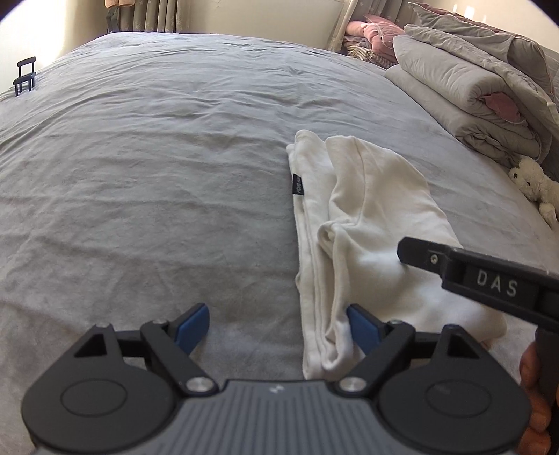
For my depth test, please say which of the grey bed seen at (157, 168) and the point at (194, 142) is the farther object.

The point at (194, 142).

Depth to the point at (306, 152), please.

9.0 in.

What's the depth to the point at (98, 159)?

8.9 in.

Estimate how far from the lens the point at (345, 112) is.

17.0 in.

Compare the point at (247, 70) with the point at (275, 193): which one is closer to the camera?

The point at (275, 193).

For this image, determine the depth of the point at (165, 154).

9.8 in.

